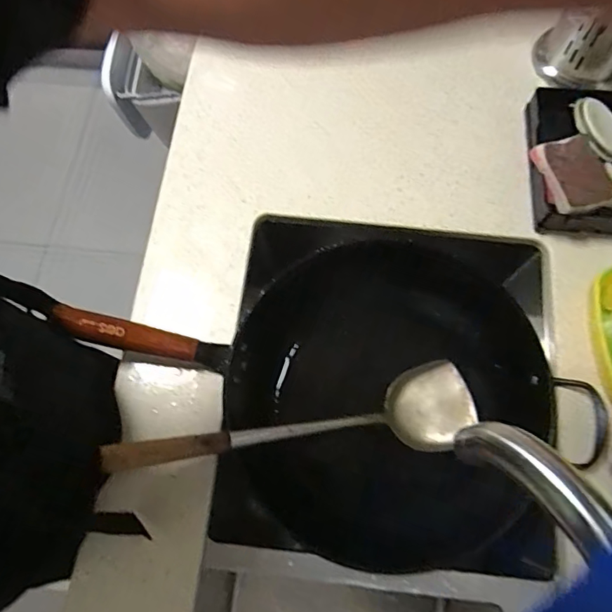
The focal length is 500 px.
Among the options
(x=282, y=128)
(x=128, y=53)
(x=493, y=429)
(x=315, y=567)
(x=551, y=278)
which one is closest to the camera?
(x=493, y=429)

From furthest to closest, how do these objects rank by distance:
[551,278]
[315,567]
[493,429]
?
1. [551,278]
2. [315,567]
3. [493,429]

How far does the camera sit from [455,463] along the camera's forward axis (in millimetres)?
574

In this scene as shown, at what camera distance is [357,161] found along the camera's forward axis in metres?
0.650

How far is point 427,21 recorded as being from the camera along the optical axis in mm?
166

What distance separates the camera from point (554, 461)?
22.8cm

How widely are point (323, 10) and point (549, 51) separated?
0.659 meters

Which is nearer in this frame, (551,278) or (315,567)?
(315,567)

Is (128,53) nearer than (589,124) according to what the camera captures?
No

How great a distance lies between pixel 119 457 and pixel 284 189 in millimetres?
362

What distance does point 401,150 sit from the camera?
65.2 cm

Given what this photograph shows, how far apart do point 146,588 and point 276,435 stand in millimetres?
189

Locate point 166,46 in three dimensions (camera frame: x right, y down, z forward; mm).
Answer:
(-204, -380, 734)

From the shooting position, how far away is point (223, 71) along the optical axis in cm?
68.0

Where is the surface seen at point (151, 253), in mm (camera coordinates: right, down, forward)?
(-186, -64, 602)

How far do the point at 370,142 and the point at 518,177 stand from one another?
0.193 metres

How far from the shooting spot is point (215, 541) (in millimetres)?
507

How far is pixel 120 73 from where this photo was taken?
0.820 metres

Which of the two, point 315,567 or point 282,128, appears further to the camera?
point 282,128

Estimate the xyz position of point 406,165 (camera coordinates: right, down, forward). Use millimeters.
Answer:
(127, -178, 638)

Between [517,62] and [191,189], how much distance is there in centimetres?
47.8

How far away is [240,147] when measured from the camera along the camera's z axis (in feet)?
2.121

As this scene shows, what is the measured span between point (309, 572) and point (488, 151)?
54.2 centimetres
